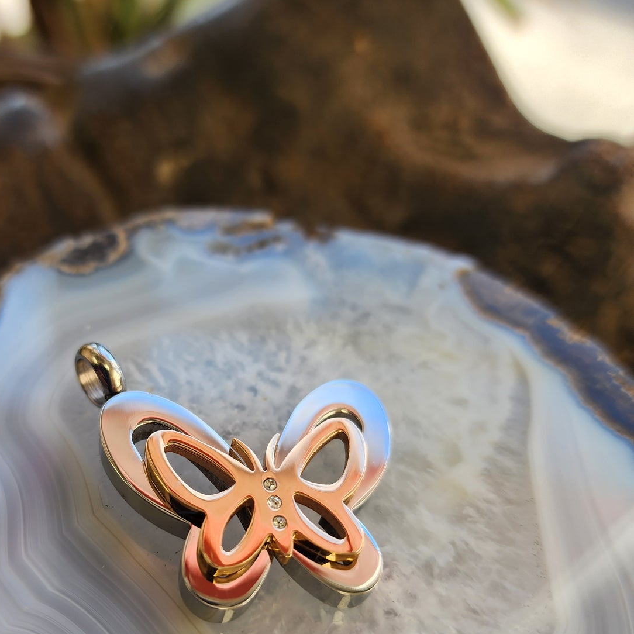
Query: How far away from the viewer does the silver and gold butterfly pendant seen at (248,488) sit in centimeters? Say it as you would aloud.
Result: Nine centimetres.
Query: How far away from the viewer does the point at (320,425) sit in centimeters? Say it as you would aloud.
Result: Ten centimetres.
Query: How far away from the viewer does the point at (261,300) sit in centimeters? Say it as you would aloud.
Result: Twelve centimetres.
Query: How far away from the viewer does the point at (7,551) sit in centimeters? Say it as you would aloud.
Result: Nine centimetres.
